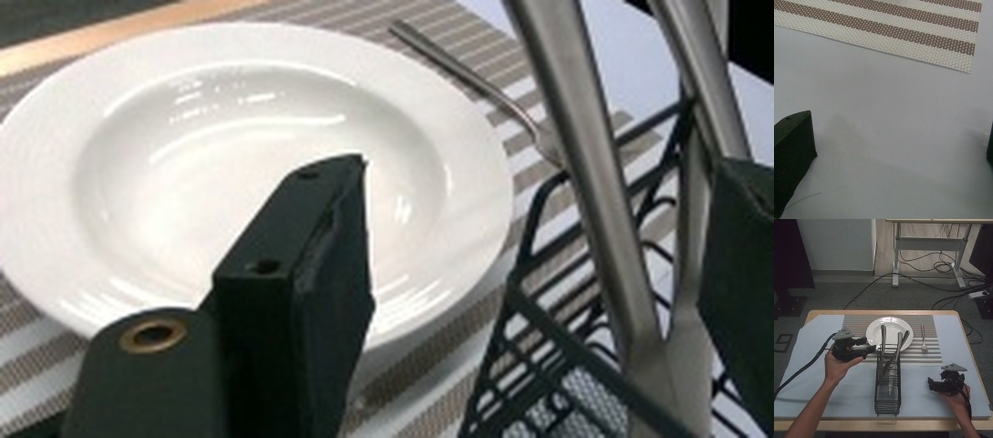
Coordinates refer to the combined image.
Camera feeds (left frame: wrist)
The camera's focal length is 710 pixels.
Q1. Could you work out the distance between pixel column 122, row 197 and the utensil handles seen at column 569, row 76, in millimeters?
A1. 233

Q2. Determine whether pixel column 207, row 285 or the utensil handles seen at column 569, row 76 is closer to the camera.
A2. utensil handles seen at column 569, row 76

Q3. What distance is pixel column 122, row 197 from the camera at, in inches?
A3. 12.5

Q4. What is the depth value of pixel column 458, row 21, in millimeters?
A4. 479

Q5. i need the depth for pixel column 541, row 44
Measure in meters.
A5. 0.138

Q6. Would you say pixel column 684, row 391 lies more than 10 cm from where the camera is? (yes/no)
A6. yes

